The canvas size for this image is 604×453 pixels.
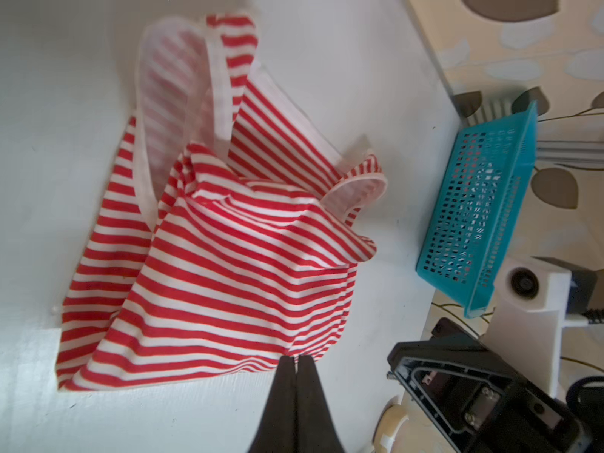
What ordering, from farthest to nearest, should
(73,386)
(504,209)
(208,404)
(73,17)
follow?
(504,209) → (208,404) → (73,386) → (73,17)

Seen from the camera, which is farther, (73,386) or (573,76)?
(573,76)

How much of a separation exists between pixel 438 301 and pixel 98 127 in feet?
2.517

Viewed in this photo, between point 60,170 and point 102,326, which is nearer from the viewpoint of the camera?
point 60,170

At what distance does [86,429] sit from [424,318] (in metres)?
0.646

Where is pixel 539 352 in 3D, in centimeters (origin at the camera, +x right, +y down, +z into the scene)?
(17.3, 8.6, 18.8)

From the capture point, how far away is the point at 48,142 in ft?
0.387

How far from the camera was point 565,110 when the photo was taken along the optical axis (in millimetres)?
450

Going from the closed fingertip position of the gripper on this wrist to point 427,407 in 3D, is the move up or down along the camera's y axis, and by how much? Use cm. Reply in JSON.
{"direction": "down", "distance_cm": 7.7}

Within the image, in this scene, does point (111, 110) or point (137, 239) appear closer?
point (111, 110)

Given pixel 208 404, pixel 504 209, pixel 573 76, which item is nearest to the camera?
pixel 208 404

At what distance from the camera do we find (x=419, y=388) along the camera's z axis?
189mm

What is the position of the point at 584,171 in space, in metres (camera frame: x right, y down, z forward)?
(0.597, -0.109, 0.548)

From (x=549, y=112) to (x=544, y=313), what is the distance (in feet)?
1.502

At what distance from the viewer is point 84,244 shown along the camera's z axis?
0.448 feet

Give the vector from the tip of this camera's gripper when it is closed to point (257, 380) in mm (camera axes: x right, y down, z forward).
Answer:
(-43, 98, 166)

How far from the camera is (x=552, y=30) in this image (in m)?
0.311

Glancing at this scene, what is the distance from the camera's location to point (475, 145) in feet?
1.501

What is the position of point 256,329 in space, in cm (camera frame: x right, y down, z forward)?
(-3.3, 7.1, 18.6)

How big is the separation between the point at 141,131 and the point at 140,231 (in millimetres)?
56

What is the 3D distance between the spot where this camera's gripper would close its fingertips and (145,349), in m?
0.100

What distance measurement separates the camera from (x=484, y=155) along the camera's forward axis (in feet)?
1.448

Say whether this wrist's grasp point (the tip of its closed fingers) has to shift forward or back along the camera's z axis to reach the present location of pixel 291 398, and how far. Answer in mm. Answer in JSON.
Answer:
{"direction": "back", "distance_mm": 23}

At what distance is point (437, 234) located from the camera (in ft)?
1.568

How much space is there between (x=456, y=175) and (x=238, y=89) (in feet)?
1.487

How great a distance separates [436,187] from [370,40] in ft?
1.014

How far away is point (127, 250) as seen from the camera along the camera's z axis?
0.151 metres
